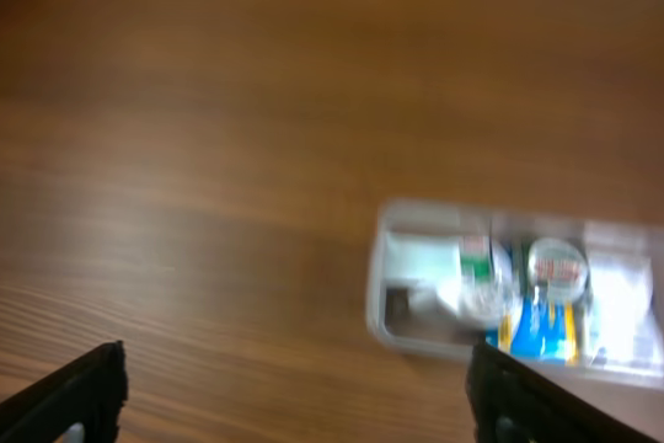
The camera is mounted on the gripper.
Prompt: How far are the fingers' ends from the container @ (636, 352)? I need it in cm. Tell me briefly.
Response: Measured from the fingertips, the container @ (636, 352) is 44.4 cm away.

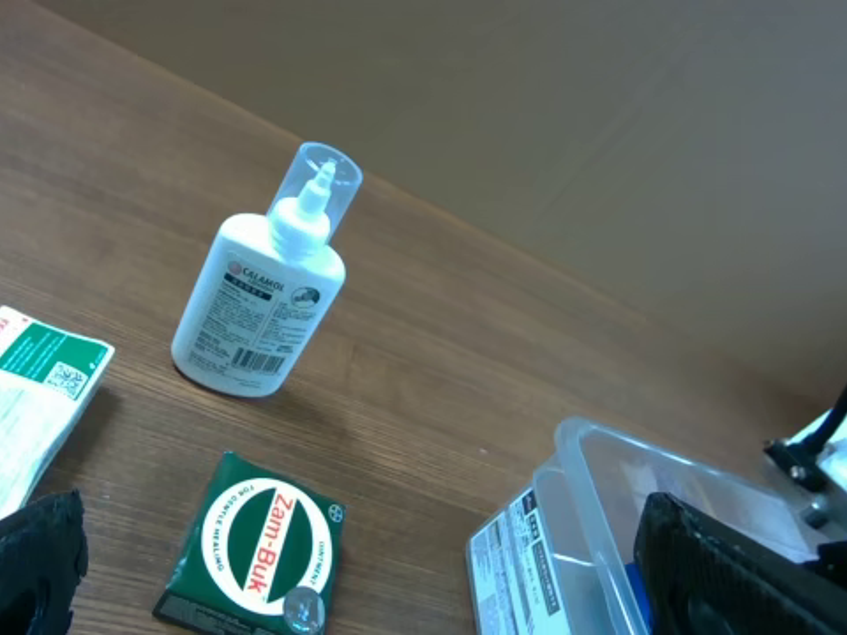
Prompt: How far are the fingers' ends from the small white bottle? I need it in cm. Use a full sentence.
Response: Measured from the fingertips, the small white bottle is 17.7 cm away.

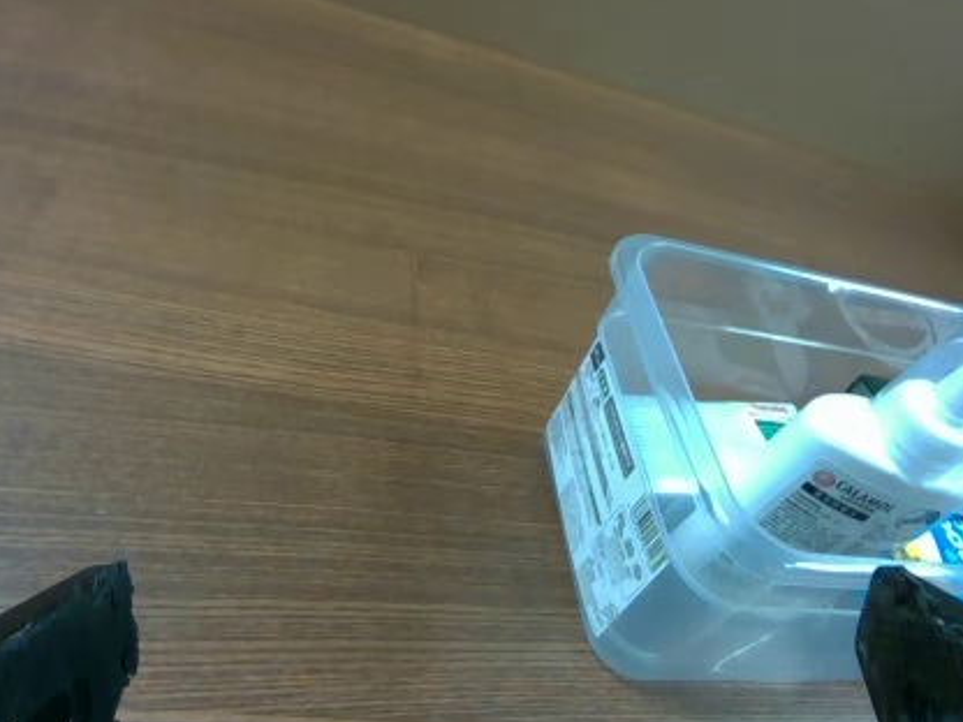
Prompt: How far are the fingers' ends from the container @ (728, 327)? I need it in cm. Tell me briefly.
Response: Measured from the fingertips, the container is 23.0 cm away.

